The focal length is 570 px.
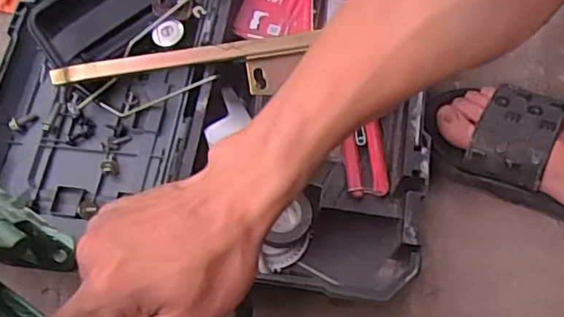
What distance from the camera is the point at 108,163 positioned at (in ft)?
1.89

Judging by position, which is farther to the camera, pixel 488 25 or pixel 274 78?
pixel 274 78

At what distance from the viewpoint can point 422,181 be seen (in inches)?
20.63

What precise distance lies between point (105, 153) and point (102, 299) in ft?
1.07

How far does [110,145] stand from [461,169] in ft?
1.18

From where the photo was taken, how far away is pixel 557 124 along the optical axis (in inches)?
21.70

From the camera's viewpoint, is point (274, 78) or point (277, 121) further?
point (274, 78)

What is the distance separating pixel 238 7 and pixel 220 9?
0.157ft

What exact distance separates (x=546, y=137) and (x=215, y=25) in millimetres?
346

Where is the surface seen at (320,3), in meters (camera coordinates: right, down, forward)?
(0.047, -0.187, 0.691)

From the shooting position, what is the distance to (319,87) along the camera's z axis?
0.31m

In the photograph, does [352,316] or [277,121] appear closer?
[277,121]

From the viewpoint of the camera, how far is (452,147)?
1.908 ft

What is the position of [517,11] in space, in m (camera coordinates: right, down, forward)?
(0.125, -0.078, 0.303)

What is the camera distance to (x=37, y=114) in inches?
24.83

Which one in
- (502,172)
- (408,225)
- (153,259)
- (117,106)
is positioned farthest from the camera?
(117,106)

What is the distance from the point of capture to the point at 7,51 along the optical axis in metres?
0.65

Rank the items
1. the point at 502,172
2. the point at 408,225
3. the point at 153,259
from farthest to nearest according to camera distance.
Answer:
1. the point at 502,172
2. the point at 408,225
3. the point at 153,259

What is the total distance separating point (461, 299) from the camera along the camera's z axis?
1.825ft

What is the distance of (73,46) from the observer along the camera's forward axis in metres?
0.60

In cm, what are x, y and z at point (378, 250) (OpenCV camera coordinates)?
(9.5, 9.1, 56.4)

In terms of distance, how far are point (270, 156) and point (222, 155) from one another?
0.04m

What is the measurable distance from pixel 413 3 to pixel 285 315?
0.34m
